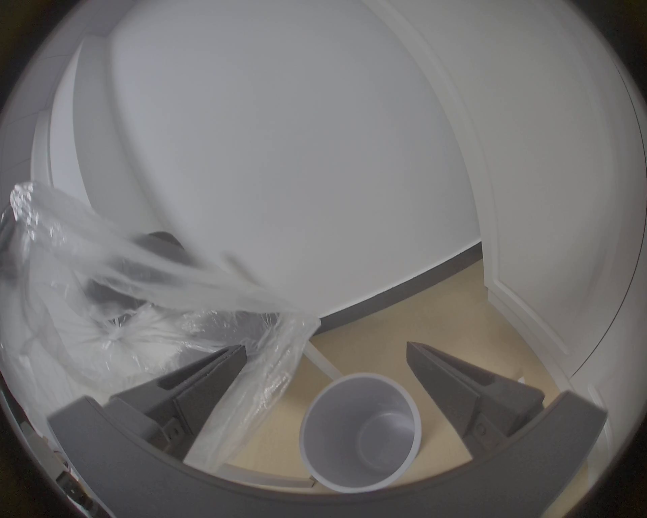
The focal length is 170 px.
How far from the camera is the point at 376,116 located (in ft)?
1.437

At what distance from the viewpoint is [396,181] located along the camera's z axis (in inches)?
20.75

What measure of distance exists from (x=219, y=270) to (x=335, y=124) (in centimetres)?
72.8

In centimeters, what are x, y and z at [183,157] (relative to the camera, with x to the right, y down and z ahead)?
(-55.2, -40.2, 50.1)

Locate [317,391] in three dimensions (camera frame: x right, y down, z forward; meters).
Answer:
(-0.027, 0.496, 0.564)

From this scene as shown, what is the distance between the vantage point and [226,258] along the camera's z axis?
683mm

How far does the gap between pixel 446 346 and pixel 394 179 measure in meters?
0.574

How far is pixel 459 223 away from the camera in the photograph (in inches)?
22.37

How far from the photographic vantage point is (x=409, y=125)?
17.33 inches

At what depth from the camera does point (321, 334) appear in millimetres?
824

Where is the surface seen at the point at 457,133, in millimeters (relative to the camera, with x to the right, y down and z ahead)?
(298, -282, 272)

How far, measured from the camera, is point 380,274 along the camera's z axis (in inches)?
26.77

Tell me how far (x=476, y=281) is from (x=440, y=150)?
52.1 cm

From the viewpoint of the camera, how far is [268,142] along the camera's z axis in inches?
19.29

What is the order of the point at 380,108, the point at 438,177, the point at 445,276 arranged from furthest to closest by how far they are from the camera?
the point at 445,276 > the point at 438,177 > the point at 380,108

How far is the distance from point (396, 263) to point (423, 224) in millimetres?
182

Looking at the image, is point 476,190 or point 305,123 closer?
point 476,190

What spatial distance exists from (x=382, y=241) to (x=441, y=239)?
247 mm

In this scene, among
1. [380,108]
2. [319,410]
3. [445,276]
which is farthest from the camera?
[445,276]

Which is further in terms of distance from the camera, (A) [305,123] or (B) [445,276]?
(B) [445,276]

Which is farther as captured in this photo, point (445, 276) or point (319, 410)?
point (445, 276)

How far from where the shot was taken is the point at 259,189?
558mm

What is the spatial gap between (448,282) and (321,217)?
0.600 m
